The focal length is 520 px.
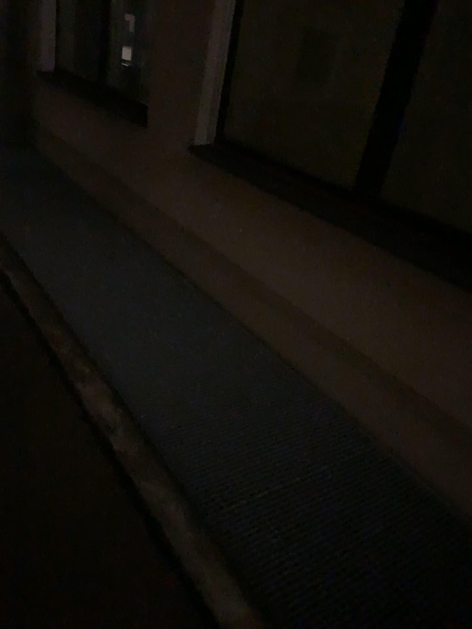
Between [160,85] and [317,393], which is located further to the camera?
[160,85]

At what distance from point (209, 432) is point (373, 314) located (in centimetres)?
86

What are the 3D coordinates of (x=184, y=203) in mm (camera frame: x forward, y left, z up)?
(3455, 336, 687)

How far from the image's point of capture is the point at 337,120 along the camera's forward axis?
3014 millimetres

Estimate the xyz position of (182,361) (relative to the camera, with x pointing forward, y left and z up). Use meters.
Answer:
(2.56, 0.26, -0.26)

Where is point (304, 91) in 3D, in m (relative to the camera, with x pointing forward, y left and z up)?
(3.18, -0.43, 1.32)

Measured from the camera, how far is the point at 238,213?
297cm

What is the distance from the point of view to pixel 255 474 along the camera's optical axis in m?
1.96

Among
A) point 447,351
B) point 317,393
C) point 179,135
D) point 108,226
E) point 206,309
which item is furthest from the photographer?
point 108,226

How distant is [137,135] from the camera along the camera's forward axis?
393 centimetres

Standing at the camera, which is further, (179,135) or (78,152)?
(78,152)

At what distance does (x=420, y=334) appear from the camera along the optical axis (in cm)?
207

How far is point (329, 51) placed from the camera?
299cm

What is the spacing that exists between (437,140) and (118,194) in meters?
2.67

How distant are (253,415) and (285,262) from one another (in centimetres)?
84

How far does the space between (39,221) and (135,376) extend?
208 cm

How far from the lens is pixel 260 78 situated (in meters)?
3.32

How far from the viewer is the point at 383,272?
2.19m

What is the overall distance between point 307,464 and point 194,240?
1815mm

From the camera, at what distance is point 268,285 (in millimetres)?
2834

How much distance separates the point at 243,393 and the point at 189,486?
645mm

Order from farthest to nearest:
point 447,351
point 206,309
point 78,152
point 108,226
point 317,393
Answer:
1. point 78,152
2. point 108,226
3. point 206,309
4. point 317,393
5. point 447,351
